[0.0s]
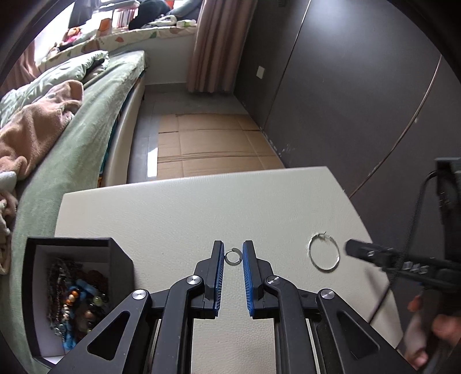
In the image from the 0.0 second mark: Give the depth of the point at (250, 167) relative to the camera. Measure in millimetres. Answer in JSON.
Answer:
{"answer_mm": 918}
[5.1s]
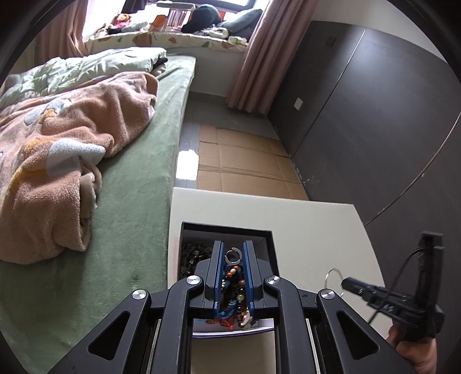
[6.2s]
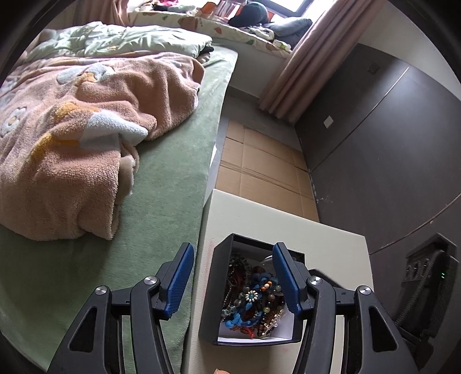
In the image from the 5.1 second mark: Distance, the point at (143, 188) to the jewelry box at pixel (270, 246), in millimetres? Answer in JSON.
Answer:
{"answer_mm": 203}
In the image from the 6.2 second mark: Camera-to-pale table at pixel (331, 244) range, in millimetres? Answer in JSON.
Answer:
{"answer_mm": 324}
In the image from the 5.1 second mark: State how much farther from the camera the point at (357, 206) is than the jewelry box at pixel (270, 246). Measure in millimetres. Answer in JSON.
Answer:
{"answer_mm": 499}
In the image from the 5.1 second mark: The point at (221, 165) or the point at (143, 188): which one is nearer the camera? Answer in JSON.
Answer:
{"answer": "point at (143, 188)"}
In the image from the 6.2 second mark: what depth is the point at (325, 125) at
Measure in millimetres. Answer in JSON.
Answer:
{"answer_mm": 1170}
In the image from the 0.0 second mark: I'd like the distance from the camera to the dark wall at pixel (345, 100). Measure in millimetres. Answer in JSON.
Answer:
{"answer_mm": 505}
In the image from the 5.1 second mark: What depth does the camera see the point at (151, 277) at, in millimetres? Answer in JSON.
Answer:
{"answer_mm": 184}
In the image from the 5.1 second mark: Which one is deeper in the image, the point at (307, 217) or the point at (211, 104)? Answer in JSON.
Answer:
{"answer": "point at (211, 104)"}
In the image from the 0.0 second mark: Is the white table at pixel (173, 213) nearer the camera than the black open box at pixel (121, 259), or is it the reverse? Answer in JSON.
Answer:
{"answer": "black open box"}
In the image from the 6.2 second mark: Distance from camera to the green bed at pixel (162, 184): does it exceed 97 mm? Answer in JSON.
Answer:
{"answer": true}
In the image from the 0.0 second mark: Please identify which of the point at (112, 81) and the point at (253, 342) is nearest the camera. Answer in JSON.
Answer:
{"answer": "point at (253, 342)"}
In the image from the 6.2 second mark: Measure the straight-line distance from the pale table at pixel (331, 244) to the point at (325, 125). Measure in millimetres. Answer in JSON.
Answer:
{"answer_mm": 1209}
